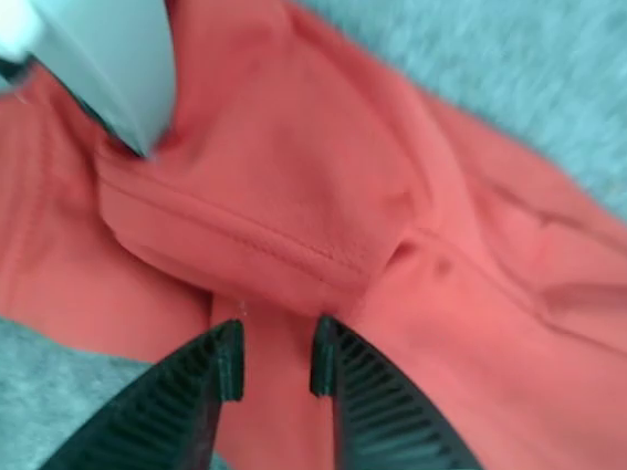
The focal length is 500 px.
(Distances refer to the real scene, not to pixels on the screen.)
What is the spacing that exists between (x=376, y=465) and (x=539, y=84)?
14.4 cm

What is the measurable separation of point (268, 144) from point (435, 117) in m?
0.058

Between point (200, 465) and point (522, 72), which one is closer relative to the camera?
point (200, 465)

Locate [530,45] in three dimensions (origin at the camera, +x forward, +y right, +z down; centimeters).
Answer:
(17.5, 7.4, -6.5)

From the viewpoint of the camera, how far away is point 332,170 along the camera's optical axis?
0.149m

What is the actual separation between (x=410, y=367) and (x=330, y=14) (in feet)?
0.408

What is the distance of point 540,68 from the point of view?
0.174 m

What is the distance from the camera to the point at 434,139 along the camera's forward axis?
16.1cm

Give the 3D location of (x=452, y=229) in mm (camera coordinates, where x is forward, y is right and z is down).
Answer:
(157, 44, -2)

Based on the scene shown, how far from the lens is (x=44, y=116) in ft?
0.542

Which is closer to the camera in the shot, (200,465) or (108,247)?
(200,465)

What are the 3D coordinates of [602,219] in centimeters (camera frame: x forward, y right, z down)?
(16.9, 9.6, -0.5)

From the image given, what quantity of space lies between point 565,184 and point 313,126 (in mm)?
88

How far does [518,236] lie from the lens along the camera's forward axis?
0.167m

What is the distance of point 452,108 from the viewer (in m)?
0.171

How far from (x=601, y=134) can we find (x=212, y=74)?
130 millimetres

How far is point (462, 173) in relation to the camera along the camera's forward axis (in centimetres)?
16.4

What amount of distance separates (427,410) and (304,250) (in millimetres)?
65

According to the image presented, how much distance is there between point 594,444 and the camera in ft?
0.536

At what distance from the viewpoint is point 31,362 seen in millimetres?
171

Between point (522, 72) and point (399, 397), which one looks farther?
point (522, 72)
